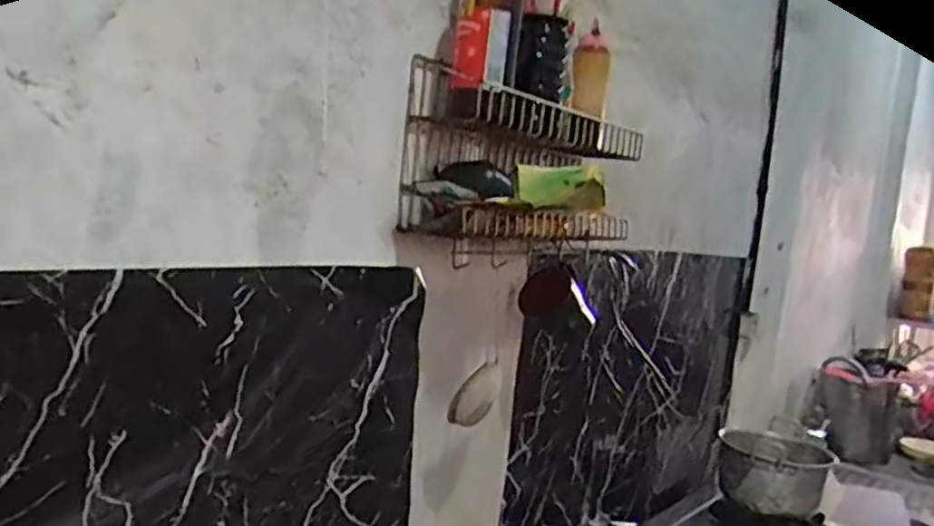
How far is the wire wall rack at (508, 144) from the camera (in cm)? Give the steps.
Edges: (400, 157), (640, 157)
Actual size ~ 29.7 cm
Size in pixels = 640 - 400 = 240 px
Focal length ~ 730 px
Depth = focal length * actual size / size in pixels = 730 * 29.7 / 240 = 90.3 cm
